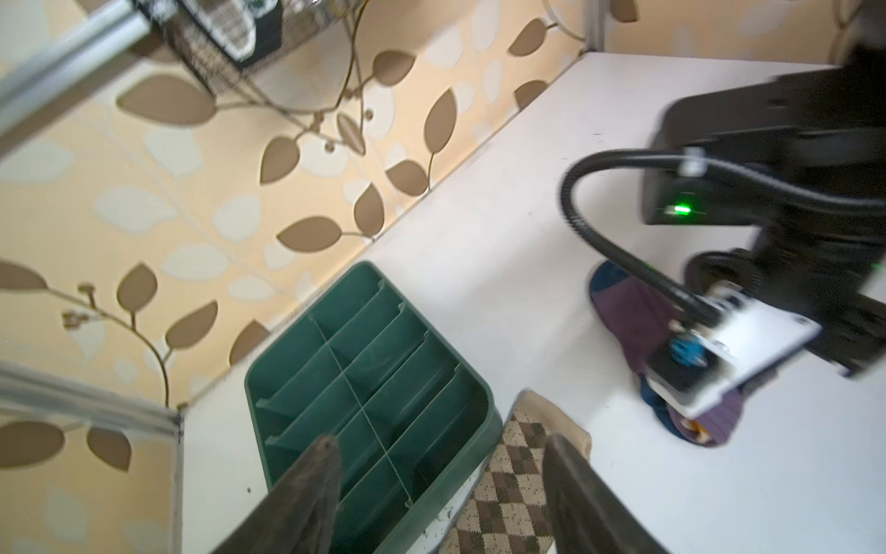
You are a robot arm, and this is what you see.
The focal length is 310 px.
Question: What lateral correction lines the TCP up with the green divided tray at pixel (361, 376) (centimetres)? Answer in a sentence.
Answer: The left/right gap between the gripper fingers and the green divided tray at pixel (361, 376) measures 10.4 centimetres to the left.

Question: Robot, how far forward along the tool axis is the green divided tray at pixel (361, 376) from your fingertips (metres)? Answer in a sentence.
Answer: The green divided tray at pixel (361, 376) lies ahead of the gripper tips, along the gripper axis, by 0.252 metres.

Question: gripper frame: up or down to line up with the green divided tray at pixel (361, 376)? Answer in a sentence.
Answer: For pointing at the green divided tray at pixel (361, 376), the required vertical shift in gripper coordinates is down.

